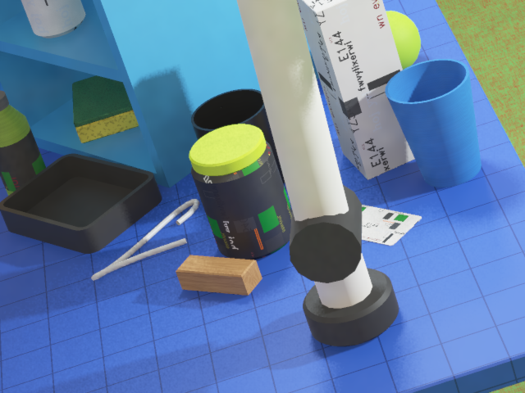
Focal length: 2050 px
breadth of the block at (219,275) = 4 cm.
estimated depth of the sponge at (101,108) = 245 cm.
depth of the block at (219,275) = 209 cm.
